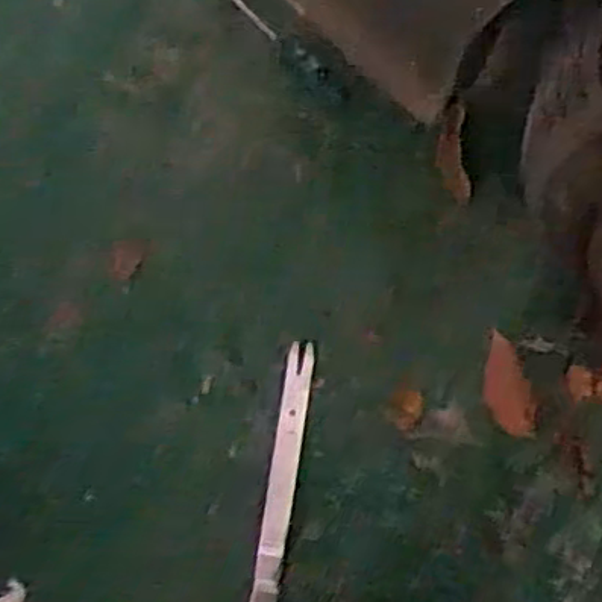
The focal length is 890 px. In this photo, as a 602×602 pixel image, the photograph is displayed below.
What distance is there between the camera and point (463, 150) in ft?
2.535

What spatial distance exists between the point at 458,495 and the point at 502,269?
19.4 centimetres

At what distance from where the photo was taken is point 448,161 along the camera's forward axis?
0.779 meters

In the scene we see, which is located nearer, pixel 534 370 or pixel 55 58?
pixel 534 370

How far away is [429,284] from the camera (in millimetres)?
770

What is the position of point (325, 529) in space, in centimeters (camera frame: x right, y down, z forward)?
(2.0, 18.9, 74.0)

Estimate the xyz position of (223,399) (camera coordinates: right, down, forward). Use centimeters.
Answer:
(-6.5, 8.3, 75.7)

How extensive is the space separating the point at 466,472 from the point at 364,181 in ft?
0.877

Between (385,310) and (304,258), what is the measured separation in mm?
85

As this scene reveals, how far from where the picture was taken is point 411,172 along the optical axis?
0.788m

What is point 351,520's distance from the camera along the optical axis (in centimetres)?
74.2

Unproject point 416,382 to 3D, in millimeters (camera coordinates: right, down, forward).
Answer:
(98, 69, 755)

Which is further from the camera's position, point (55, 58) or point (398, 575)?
point (55, 58)

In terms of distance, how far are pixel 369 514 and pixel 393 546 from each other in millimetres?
33

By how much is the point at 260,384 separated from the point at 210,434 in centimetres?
5.9

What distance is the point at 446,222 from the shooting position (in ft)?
2.551

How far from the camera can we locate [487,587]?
2.397 ft

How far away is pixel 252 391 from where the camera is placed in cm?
75.7

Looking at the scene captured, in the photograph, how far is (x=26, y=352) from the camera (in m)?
0.730

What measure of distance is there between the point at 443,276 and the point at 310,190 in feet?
0.463
